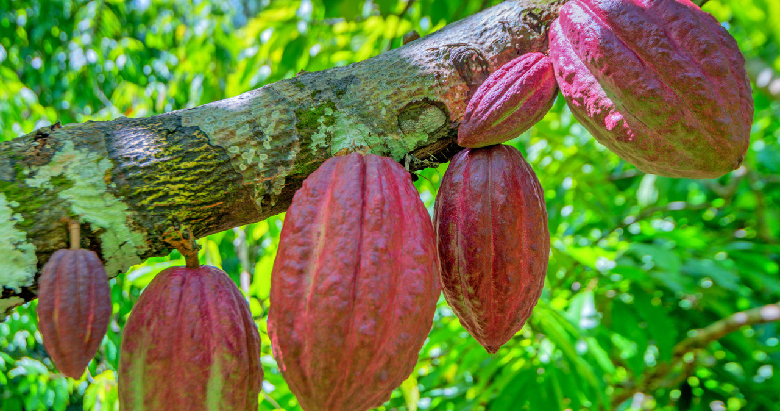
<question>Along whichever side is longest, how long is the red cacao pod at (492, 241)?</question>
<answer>15.0 cm</answer>
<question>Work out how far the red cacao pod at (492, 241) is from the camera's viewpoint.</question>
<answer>44.7 cm</answer>
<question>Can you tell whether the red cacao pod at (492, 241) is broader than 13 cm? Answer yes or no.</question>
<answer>no</answer>
